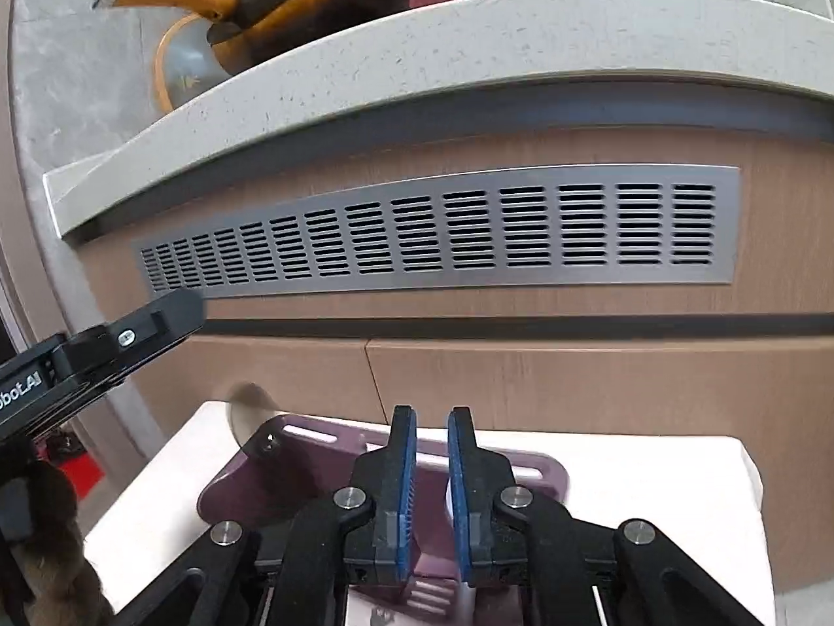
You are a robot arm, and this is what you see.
[INFO] the slatted vent at (605, 224) span across: 0.079 m
